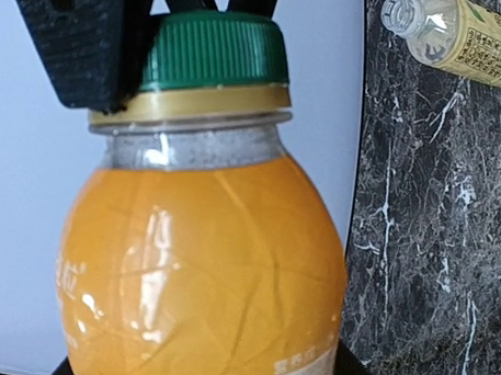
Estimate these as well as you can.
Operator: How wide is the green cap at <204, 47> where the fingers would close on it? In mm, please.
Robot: ~12 mm
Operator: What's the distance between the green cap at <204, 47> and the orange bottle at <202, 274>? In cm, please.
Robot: ~3 cm
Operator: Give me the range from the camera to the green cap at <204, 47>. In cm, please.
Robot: ~5 cm
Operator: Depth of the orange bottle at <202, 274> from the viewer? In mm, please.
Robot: ~49 mm
